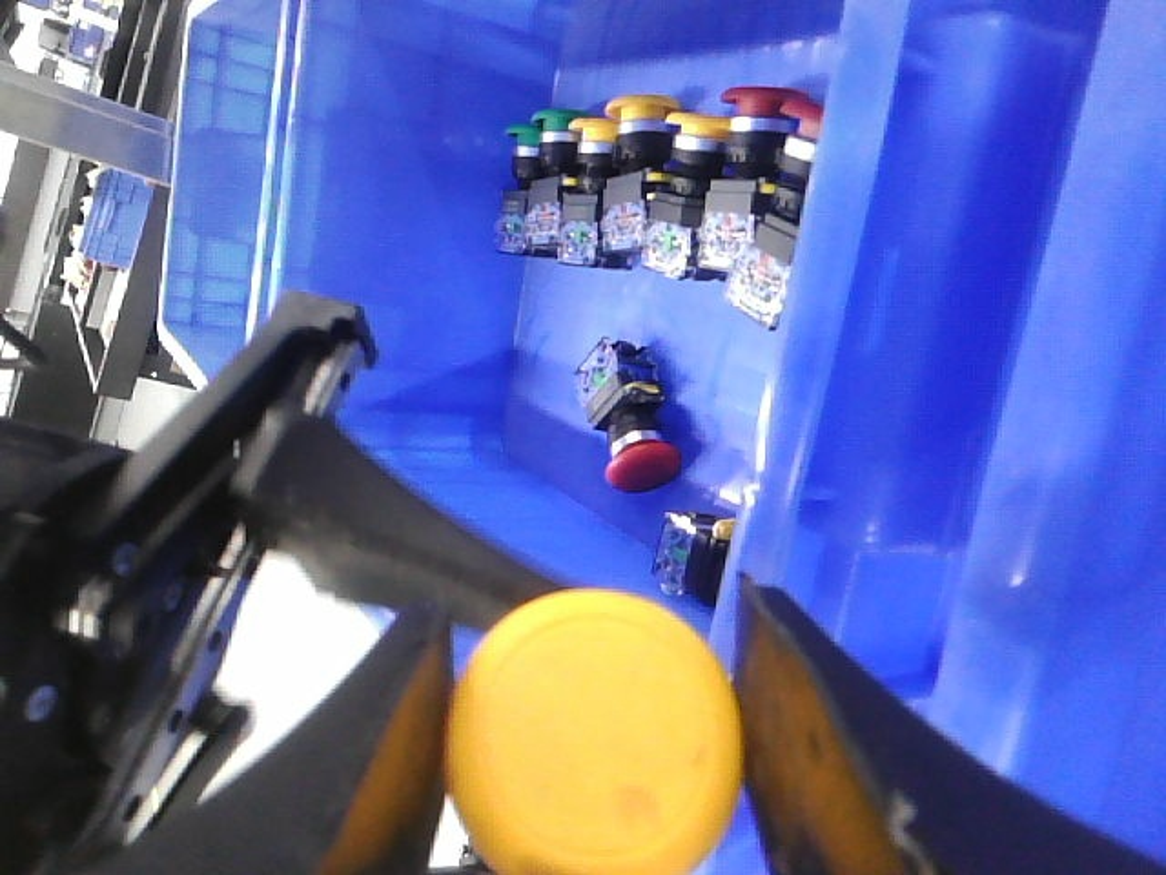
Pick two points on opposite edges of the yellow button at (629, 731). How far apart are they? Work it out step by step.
True size ≈ 3.3 cm
Opposite edges: (449, 731), (740, 731)
Size in pixels = 740 - 449 = 291 px
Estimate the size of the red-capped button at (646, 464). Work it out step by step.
True size ≈ 3.8 cm
Opposite edges: (608, 478), (679, 454)
Size in pixels = sqrt((679 - 608)^2 + (478 - 454)^2) = 75 px
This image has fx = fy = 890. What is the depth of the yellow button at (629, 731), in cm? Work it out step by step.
Distance = focal length * true size / size in pixels = 890 * 3.3 / 291 = 10.1 cm
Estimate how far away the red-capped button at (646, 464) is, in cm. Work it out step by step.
Distance = focal length * true size / size in pixels = 890 * 3.8 / 75 = 45.1 cm
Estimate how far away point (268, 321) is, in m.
0.196
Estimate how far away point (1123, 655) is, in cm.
13.6
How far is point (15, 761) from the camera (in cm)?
14.8
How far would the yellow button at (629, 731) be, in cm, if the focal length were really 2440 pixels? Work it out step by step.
Distance = focal length * true size / size in pixels = 2440 * 3.3 / 291 = 27.7 cm
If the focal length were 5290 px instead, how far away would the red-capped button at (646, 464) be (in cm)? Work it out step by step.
Distance = focal length * true size / size in pixels = 5290 * 3.8 / 75 = 268.0 cm
